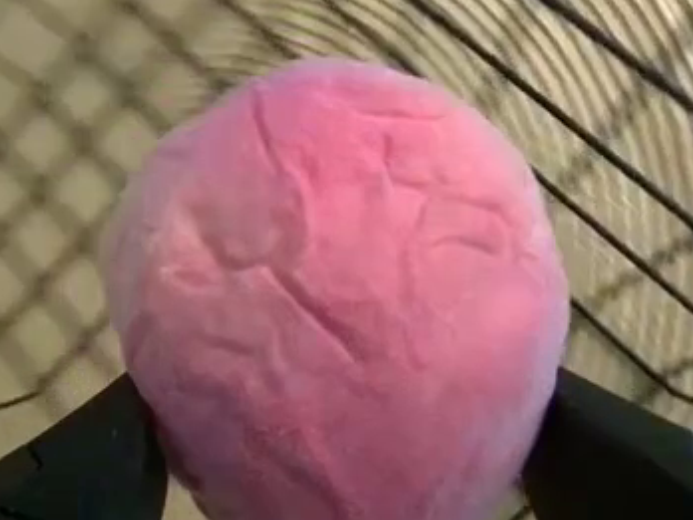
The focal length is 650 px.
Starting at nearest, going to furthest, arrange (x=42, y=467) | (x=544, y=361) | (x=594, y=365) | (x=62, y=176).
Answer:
(x=42, y=467) < (x=544, y=361) < (x=594, y=365) < (x=62, y=176)

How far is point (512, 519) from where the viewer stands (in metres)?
0.197

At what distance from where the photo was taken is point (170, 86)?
0.745 ft

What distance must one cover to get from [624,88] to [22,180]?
20.8 cm

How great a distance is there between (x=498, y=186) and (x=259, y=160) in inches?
1.23

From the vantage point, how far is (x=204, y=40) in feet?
0.749

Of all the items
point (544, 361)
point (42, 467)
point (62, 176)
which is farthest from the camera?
point (62, 176)

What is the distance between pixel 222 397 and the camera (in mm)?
78

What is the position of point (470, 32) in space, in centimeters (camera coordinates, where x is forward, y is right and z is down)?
(21.5, 4.0, -7.4)

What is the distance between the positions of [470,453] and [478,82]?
6.20 inches

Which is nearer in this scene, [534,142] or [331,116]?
[331,116]

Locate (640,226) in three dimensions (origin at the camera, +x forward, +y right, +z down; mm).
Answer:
(203, 88, -10)

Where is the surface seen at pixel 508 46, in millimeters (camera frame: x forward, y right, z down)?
(213, 51, -68)

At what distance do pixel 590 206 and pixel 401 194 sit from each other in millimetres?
140

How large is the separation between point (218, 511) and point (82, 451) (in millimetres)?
24

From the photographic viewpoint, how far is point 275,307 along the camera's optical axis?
0.260 feet

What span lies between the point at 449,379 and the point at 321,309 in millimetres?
17

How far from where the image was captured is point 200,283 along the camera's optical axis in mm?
81

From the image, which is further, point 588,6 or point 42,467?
point 588,6

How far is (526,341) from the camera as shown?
0.083m

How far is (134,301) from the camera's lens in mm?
84

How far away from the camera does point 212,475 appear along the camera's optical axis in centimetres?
8.1
